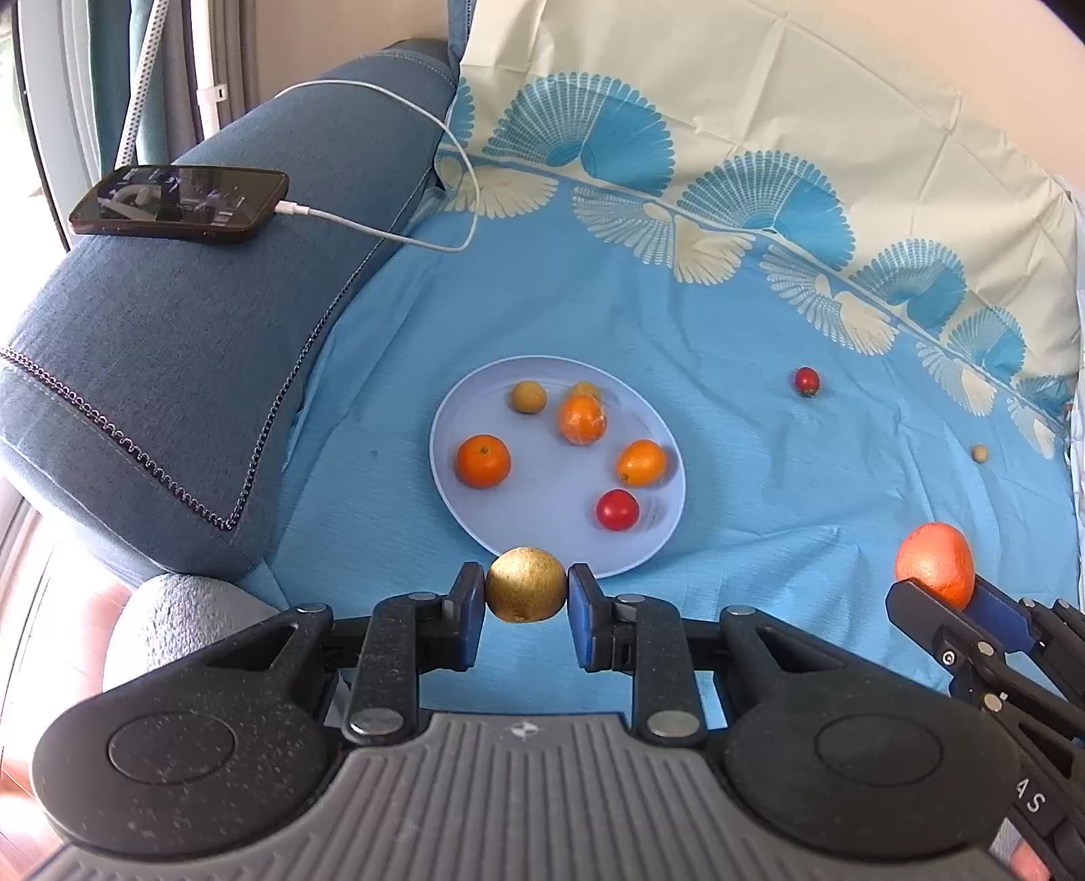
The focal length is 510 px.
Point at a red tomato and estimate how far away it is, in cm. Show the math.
Pixel: (616, 509)
Edge pixels: (596, 509), (639, 509)
Apparent span = 639 - 596 = 43 px
Physical span ~ 3.1 cm
Depth = focal length * physical span / apparent span = 510 * 3.1 / 43 = 36.8 cm
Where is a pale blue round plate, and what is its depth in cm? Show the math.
Pixel: (544, 506)
Edge pixels: (430, 434), (684, 491)
Apparent span = sqrt((684 - 430)**2 + (491 - 434)**2) = 260 px
Physical span ~ 19.3 cm
Depth = focal length * physical span / apparent span = 510 * 19.3 / 260 = 37.9 cm
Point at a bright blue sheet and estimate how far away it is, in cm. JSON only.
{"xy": [804, 500], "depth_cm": 41.6}
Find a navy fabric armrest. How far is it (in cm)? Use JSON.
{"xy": [156, 368], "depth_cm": 20.7}
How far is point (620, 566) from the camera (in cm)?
32.8
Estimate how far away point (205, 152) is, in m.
0.29
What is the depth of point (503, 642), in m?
0.30
